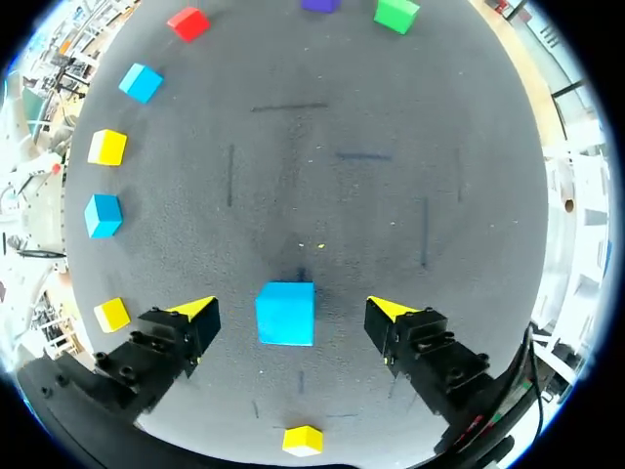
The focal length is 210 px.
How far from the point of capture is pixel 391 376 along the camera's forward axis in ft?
0.426

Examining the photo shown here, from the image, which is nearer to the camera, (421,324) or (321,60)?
(421,324)

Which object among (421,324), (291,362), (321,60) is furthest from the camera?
(291,362)

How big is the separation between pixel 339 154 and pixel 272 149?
0.139 ft

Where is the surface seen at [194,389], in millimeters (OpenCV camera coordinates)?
(-114, 178, 152)

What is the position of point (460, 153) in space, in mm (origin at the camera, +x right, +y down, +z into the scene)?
(121, -55, 112)

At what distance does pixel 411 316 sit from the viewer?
70 mm

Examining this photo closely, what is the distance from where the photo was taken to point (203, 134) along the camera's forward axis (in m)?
0.129

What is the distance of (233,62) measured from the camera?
12.2 cm

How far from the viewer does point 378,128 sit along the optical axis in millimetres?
118

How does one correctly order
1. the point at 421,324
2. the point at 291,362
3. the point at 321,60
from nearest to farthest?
1. the point at 421,324
2. the point at 321,60
3. the point at 291,362

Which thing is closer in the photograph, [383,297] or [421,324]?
[421,324]

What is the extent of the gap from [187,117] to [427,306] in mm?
234

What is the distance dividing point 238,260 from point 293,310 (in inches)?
2.11

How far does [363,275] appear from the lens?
126mm

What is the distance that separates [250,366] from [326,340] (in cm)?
7.0

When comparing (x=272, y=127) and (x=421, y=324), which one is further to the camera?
(x=272, y=127)

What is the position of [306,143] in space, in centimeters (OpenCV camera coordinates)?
(0.5, -5.3, 12.3)

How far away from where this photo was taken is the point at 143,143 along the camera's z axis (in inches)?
5.33

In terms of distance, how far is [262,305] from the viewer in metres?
0.102

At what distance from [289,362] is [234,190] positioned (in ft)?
0.442

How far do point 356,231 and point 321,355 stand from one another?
9.6 cm

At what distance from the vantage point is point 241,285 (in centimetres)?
13.4
